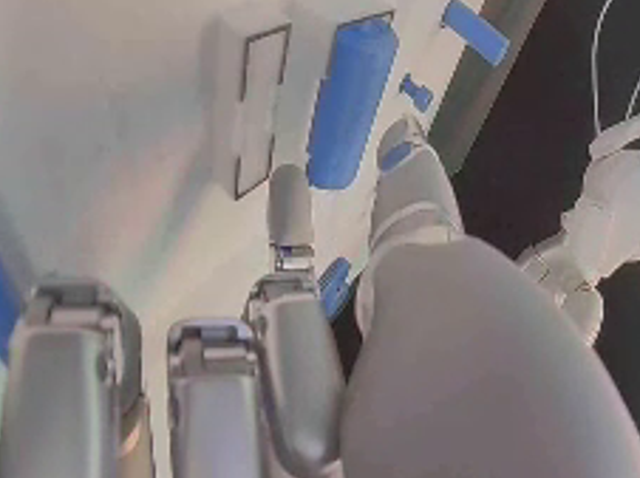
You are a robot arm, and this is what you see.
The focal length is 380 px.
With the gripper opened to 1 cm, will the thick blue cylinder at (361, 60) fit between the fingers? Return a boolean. False
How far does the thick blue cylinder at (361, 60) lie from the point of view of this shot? Roughly 12.7 cm
